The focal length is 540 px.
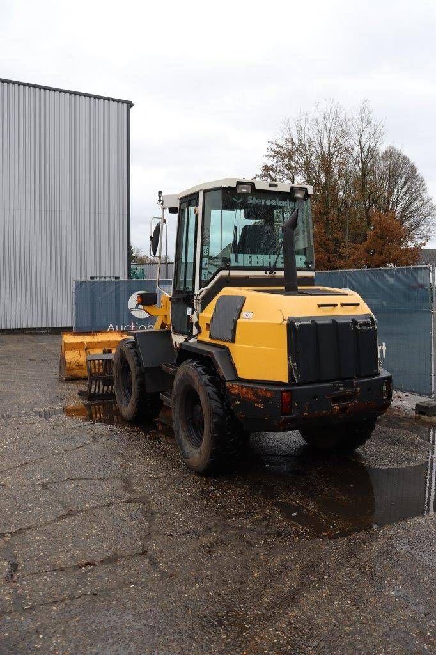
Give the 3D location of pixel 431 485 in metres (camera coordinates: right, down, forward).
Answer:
(2.03, 1.50, 5.18)

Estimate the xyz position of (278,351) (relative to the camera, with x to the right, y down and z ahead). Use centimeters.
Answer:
(52, 21, 468)

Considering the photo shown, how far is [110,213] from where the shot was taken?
20781 millimetres

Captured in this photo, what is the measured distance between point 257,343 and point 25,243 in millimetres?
16676

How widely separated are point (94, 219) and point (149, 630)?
1888 cm

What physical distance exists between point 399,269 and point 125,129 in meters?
15.4

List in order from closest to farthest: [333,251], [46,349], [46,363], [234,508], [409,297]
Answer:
[234,508] → [409,297] → [46,363] → [46,349] → [333,251]

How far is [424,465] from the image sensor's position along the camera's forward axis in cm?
571

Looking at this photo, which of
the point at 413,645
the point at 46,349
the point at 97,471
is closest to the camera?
the point at 413,645

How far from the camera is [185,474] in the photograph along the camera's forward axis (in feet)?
17.8

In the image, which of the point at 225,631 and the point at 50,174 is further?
the point at 50,174

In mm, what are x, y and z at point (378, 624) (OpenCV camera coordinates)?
(903, 1674, 3072)

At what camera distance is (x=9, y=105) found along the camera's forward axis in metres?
19.1

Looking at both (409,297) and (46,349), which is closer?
(409,297)

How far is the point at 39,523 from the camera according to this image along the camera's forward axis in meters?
4.31

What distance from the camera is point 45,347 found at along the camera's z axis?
1587 centimetres

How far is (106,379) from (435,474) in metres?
5.24

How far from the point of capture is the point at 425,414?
7711 millimetres

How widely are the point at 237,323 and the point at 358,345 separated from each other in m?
1.14

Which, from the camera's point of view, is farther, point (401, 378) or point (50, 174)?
point (50, 174)

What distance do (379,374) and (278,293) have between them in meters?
1.24

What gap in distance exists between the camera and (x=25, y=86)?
19.2 m

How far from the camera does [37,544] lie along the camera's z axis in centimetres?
398
